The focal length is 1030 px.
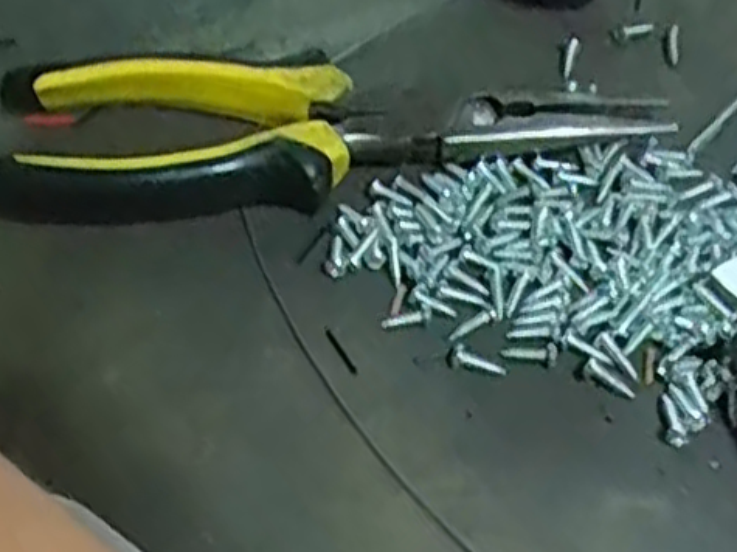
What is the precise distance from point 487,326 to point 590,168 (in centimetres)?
6.5

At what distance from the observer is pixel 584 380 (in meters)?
0.259

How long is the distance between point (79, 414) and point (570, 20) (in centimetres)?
20.8

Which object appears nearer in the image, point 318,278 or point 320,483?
point 320,483

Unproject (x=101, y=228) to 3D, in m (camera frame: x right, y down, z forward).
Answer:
(-0.075, -0.013, 0.287)

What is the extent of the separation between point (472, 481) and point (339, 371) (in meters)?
0.043

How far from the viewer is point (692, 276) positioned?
27.6 centimetres

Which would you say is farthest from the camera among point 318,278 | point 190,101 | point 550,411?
point 190,101

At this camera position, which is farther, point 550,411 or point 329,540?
point 550,411

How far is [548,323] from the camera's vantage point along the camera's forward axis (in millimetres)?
268

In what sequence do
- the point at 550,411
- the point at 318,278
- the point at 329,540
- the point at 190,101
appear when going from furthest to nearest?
the point at 190,101, the point at 318,278, the point at 550,411, the point at 329,540

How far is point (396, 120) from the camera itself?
0.301 meters

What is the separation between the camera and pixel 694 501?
24.0 cm

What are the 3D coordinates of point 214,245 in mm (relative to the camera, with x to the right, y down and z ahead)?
(-42, -8, 281)

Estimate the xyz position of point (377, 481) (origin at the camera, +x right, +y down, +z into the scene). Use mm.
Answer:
(2, 47, 237)

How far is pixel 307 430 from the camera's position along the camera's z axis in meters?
0.244

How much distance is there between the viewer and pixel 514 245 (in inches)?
11.12

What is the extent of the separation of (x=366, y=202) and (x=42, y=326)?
0.095m

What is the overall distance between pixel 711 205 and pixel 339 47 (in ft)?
0.416

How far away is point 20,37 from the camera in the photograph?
14.47 inches

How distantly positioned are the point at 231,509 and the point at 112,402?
0.039m

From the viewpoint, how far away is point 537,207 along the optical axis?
0.291 m
